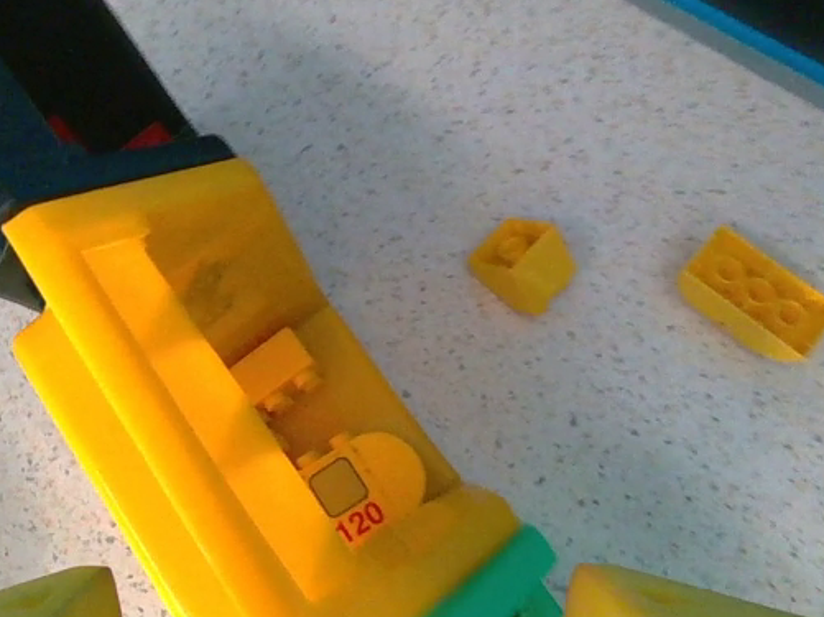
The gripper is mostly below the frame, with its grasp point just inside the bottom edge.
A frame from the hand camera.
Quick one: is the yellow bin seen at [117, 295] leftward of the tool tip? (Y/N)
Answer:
Y
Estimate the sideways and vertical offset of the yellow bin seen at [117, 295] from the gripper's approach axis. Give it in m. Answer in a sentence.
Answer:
The sideways and vertical offset from the gripper's axis to the yellow bin seen at [117, 295] is 0.049 m left and 0.022 m up.
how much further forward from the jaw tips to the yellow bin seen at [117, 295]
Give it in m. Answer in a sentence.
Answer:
The gripper's remaining advance to be level with the yellow bin seen at [117, 295] is 0.065 m.
